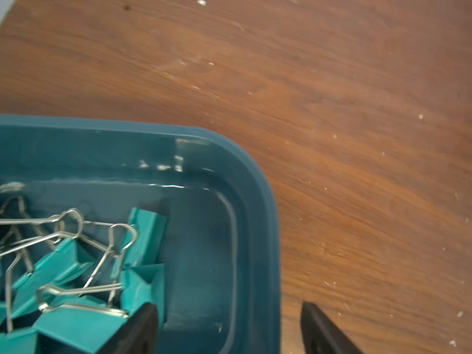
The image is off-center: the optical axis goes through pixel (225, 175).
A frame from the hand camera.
**Relative to the gripper's fingertips, what are the x, y and z of the teal binder clip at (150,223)? Camera axes x forward, y right, z down; units inches.**
(2.1, -2.2, -1.1)

